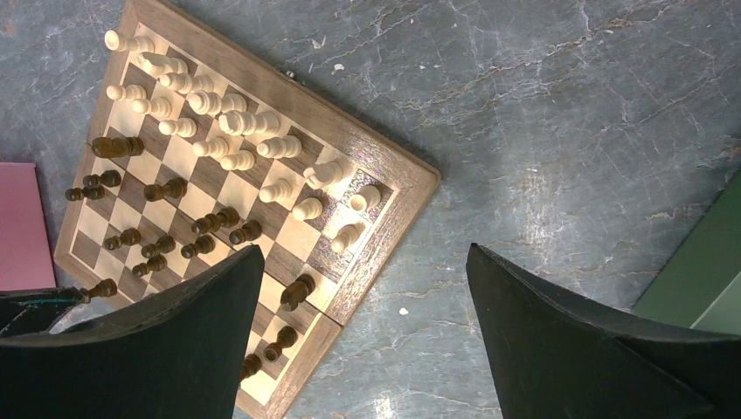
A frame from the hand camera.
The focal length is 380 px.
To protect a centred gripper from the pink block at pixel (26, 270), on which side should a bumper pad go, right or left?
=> left
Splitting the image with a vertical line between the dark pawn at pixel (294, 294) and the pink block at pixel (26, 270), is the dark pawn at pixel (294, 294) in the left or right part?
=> right
